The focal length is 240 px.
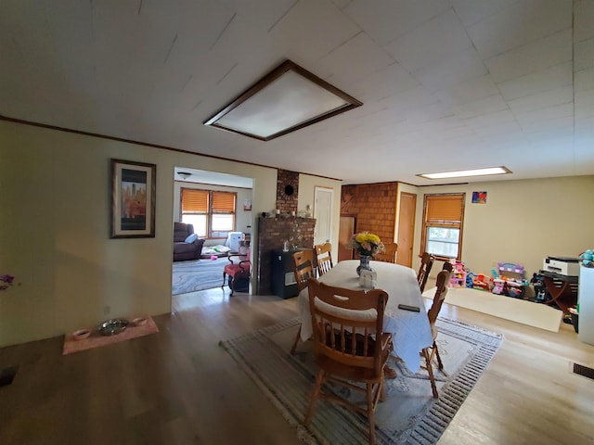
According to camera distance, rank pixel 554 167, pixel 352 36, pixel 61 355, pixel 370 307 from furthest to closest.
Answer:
pixel 554 167 → pixel 61 355 → pixel 370 307 → pixel 352 36

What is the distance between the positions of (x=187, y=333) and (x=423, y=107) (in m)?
3.38

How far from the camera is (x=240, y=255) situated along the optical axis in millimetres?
4691

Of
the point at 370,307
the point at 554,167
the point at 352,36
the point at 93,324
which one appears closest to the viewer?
the point at 352,36

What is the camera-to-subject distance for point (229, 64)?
1326mm

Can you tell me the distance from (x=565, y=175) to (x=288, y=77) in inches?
220

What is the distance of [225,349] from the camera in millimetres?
2562

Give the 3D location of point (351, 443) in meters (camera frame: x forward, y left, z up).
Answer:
(1.54, -0.36, -1.45)

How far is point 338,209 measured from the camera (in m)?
5.75

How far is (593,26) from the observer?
37.9 inches

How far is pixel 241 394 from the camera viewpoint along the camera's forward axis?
1955mm

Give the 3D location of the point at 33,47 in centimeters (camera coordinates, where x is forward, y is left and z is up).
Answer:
(121, 135, 90)

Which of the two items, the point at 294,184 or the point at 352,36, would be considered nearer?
the point at 352,36

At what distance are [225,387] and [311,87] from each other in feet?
8.07

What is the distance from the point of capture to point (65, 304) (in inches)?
107

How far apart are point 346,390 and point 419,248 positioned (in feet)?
16.9

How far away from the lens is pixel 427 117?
1.94 meters

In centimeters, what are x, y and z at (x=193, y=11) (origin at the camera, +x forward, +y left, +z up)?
(98, 43, 87)

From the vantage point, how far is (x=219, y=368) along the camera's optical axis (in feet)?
7.43

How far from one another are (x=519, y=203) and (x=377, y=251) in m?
4.31

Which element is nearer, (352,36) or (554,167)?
(352,36)

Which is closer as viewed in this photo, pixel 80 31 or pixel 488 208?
pixel 80 31

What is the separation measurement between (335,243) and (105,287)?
4370 mm
